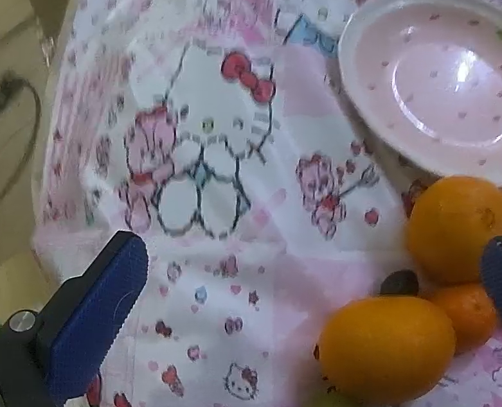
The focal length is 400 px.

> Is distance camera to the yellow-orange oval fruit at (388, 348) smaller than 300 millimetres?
yep
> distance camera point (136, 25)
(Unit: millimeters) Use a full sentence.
From the lens, point (136, 25) is about 297 millimetres away.
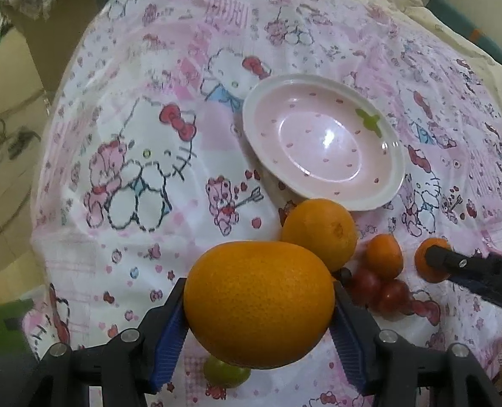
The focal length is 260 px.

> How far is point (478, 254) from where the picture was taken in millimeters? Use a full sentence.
The distance between the lens and point (478, 254) is 263 millimetres.
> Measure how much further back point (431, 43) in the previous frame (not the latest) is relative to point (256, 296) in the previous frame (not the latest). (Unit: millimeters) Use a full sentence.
From the camera, point (431, 43) in the previous frame (not the latest) is more distant than point (256, 296) in the previous frame (not the latest) by 87 millimetres.
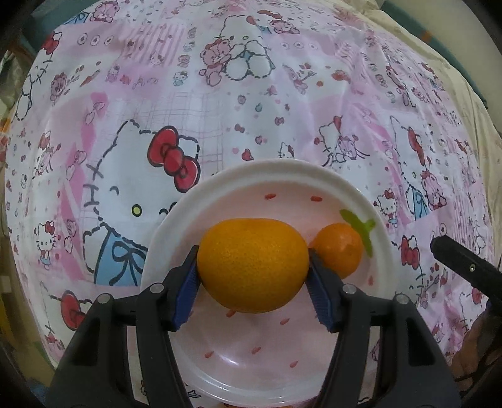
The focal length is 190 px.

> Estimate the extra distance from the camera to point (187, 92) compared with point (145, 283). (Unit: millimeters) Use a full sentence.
The depth of point (187, 92) exceeds that of point (145, 283) by 56 millimetres.
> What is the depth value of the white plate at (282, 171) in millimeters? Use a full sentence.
The white plate at (282, 171) is at a depth of 138 millimetres.
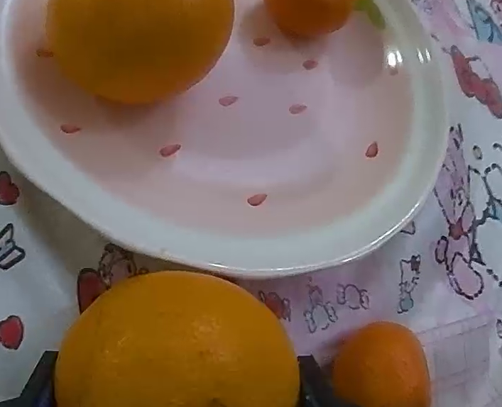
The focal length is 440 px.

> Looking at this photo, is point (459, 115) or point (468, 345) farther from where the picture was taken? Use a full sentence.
Of point (459, 115) and point (468, 345), the one farther from the camera is point (459, 115).
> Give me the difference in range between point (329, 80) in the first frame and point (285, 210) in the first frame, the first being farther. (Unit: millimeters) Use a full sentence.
Point (329, 80) in the first frame is more remote from the camera than point (285, 210) in the first frame by 39 millimetres.
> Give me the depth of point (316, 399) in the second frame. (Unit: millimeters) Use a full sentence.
Seen from the camera, point (316, 399) in the second frame lies at a depth of 151 millimetres.
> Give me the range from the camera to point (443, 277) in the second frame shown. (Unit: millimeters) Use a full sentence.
Along the camera's viewing axis, point (443, 277) in the second frame shown is 176 millimetres out.
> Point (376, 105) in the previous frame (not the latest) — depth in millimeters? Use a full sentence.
In camera coordinates, point (376, 105) in the previous frame (not the latest) has a depth of 202 millimetres.
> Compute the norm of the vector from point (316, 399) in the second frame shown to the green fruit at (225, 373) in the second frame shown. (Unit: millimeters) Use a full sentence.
Point (316, 399) in the second frame shown and the green fruit at (225, 373) in the second frame shown are 76 millimetres apart.
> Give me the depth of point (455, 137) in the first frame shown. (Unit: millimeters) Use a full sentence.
The camera's distance to point (455, 137) in the first frame shown comes out to 257 millimetres.
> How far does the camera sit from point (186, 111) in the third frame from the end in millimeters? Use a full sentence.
Relative to the camera, point (186, 111) in the third frame from the end sits at a depth of 248 millimetres.
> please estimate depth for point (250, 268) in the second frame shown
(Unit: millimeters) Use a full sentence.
The camera sees point (250, 268) in the second frame shown at a depth of 87 millimetres.
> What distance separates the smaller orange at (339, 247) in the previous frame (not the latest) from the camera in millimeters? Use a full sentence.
The camera is separated from the smaller orange at (339, 247) in the previous frame (not the latest) by 121 millimetres.
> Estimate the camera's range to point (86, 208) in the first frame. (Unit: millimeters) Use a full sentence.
In camera coordinates, point (86, 208) in the first frame has a depth of 239 millimetres.
